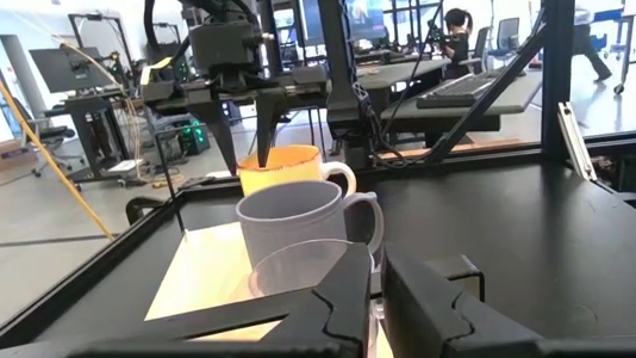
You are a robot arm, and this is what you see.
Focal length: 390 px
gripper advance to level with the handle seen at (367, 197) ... 20.7 centimetres
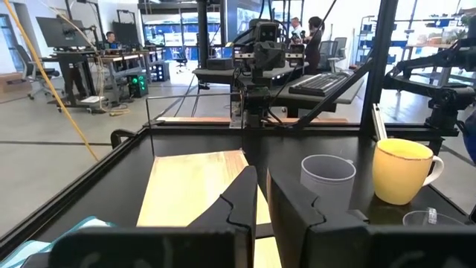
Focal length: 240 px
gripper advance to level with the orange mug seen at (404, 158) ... 26.7 centimetres
